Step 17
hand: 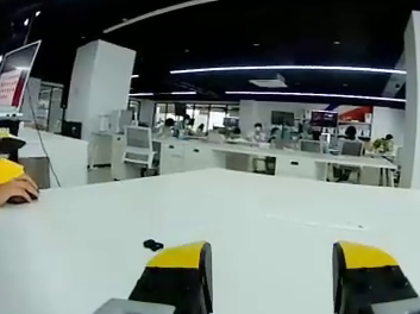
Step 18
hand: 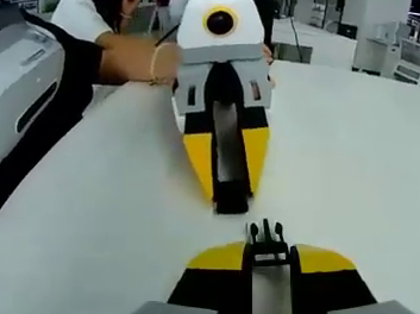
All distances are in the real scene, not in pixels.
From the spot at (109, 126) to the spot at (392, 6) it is 5.20 m.
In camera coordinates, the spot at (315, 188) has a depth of 0.18 m.
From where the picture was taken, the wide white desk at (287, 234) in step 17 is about 0.44 m away.
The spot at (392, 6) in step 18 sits 3.10 m from the camera.
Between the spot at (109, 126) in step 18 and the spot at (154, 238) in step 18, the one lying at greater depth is the spot at (109, 126) in step 18.
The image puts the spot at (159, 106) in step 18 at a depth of 0.32 m.
